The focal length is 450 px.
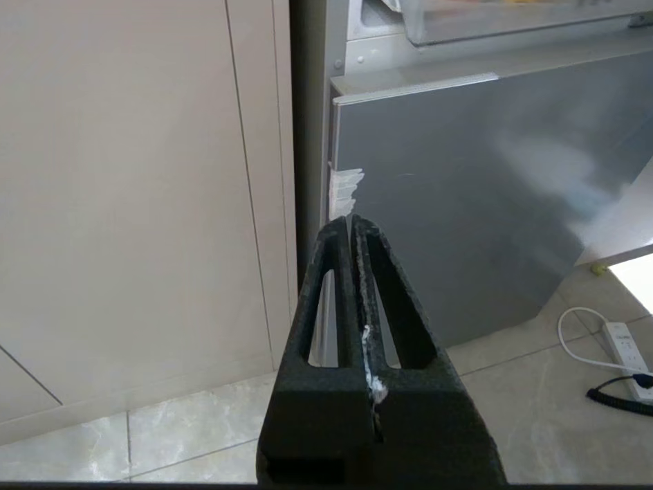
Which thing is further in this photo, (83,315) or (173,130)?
(83,315)

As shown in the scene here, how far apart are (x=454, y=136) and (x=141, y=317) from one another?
0.60 meters

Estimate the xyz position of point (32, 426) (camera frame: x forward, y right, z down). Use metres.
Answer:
(0.928, -0.636, 0.394)

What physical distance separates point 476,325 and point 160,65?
93.2 centimetres

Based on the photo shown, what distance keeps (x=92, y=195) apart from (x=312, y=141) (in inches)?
11.66

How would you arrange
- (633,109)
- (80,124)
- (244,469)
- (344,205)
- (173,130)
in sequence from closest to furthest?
(80,124) < (173,130) < (344,205) < (633,109) < (244,469)

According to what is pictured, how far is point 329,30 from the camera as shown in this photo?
0.51 m

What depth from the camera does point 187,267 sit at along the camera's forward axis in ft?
2.38

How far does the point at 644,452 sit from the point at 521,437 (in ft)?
0.87

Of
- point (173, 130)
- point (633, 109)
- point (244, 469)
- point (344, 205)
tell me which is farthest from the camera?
point (244, 469)

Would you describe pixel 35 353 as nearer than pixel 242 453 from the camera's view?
Yes

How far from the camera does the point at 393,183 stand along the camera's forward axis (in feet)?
2.04

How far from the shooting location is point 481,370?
3.715 feet

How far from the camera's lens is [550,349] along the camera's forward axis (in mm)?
1173

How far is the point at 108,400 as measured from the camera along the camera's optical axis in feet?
3.13

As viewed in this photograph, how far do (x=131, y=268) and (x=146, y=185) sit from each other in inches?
6.60

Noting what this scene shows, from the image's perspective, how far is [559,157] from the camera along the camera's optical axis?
0.71 metres

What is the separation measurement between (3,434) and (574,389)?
1311 mm

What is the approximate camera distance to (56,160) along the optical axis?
0.51 metres

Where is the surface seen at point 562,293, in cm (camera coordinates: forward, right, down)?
(129.3, 67.6, 13.8)

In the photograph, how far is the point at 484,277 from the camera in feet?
3.04

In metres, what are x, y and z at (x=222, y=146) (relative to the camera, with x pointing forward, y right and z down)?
(0.582, -0.137, -0.129)

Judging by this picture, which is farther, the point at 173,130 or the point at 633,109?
the point at 633,109
